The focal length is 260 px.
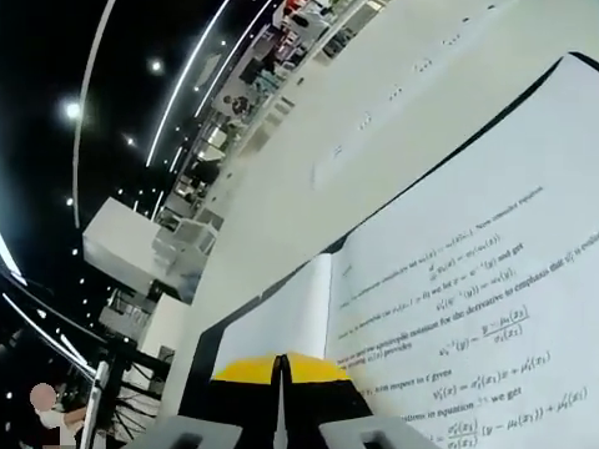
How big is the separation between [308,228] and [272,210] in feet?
0.46

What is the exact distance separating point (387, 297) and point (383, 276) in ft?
0.04

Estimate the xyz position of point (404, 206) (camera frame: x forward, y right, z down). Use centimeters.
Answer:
(12.1, 5.1, -0.9)

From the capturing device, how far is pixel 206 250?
10.438 feet

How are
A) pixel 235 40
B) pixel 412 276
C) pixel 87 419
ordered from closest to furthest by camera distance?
pixel 412 276 < pixel 87 419 < pixel 235 40

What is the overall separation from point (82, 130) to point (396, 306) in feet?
12.97

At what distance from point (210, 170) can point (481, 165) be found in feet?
15.47

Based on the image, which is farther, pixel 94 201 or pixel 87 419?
pixel 94 201

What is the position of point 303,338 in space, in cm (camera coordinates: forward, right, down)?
(13.3, 0.3, 6.1)

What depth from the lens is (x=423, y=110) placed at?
16.7cm

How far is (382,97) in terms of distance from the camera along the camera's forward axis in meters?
0.24

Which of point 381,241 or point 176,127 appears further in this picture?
point 176,127

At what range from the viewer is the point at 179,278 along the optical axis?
12.504 feet

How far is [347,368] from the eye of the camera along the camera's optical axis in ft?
0.32

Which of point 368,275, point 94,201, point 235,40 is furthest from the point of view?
point 235,40

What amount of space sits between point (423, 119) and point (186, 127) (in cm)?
533.8

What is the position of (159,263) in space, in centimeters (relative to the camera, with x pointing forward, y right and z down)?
(378.4, -225.2, 61.4)

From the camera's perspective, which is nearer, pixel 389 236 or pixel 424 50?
pixel 389 236

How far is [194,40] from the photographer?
11.727ft

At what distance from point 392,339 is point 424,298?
0.063ft

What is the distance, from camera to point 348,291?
124mm

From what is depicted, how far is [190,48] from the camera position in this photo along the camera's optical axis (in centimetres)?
363.9

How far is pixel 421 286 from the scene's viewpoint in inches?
3.57
